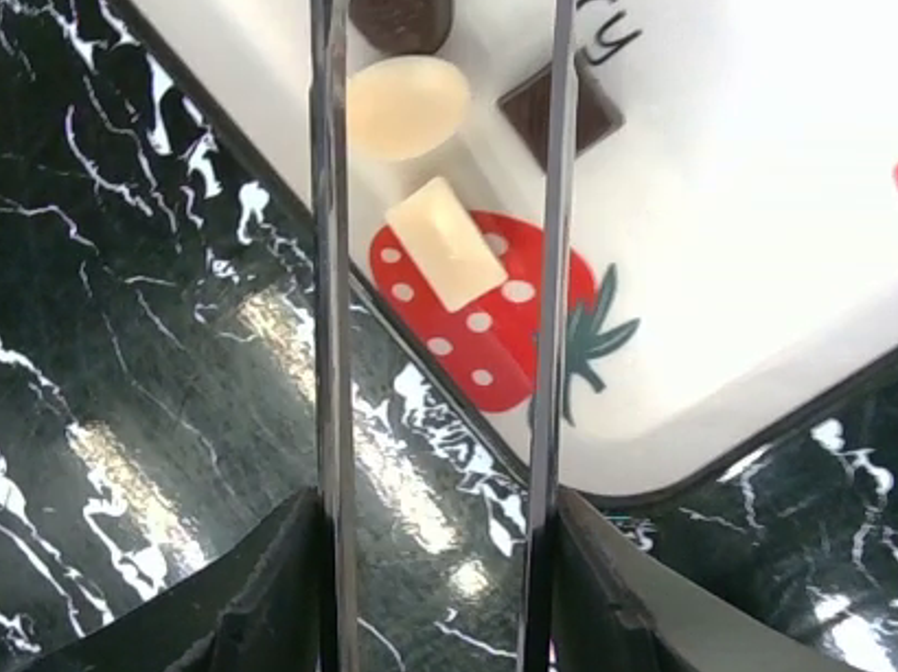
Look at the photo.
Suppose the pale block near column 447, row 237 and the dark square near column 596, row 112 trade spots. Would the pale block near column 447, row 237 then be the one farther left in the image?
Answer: no
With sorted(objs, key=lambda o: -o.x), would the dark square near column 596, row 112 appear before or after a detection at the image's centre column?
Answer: before
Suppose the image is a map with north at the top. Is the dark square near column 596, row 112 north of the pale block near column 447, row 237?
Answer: yes
